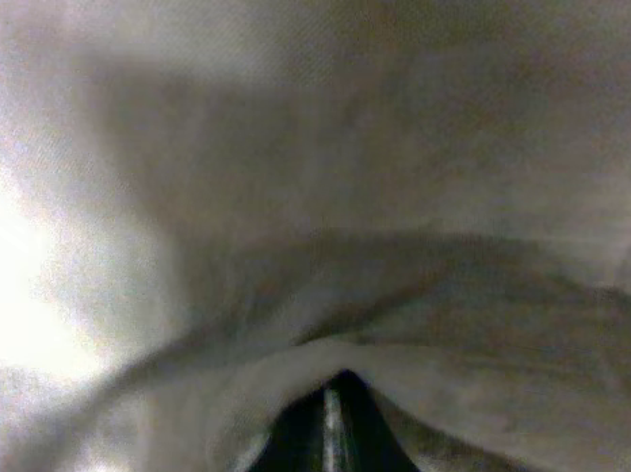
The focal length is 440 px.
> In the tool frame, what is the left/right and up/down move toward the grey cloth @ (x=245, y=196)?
2.2 cm to the left / 3.3 cm up
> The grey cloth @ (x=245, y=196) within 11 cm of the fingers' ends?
yes
